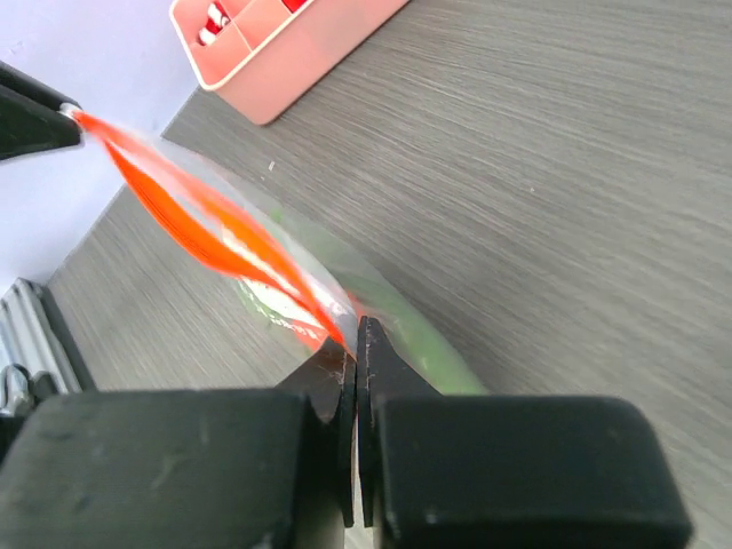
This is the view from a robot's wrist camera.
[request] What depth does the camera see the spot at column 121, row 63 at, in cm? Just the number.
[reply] 63.4
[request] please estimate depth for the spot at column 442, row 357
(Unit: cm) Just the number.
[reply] 34.1
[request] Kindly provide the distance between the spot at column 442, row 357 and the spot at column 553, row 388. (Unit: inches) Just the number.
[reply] 3.2
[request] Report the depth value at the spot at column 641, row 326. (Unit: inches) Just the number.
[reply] 11.4
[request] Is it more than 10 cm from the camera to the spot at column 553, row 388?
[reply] Yes.
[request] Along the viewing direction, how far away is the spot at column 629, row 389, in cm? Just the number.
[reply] 28.1
